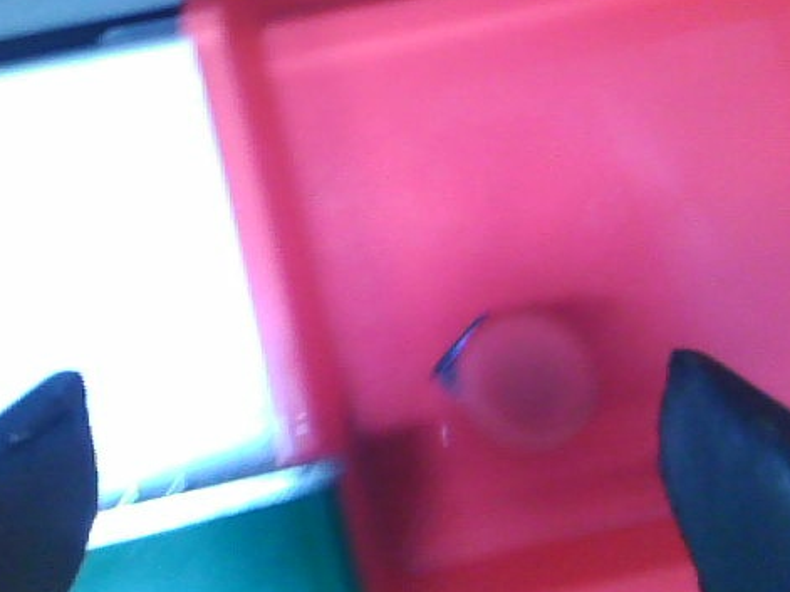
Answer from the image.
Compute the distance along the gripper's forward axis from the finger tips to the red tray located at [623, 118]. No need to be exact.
21 cm.
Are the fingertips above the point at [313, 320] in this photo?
No.
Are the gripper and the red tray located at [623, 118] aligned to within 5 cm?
No.
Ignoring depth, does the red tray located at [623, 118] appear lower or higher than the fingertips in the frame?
Higher.
